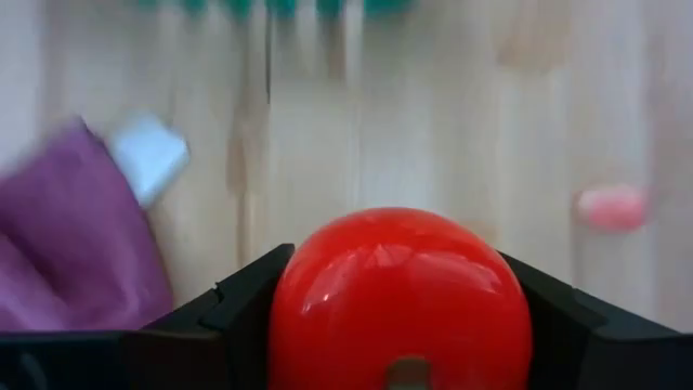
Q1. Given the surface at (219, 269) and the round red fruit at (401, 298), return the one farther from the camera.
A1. The surface at (219, 269).

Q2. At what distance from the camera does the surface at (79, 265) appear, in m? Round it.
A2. 0.18 m.

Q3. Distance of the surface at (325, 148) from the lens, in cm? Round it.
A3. 20 cm.

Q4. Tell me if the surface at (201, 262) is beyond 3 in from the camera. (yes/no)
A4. Yes.

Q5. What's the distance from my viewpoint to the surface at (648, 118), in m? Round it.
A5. 0.21 m.

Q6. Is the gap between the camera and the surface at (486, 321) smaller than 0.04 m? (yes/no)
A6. No.

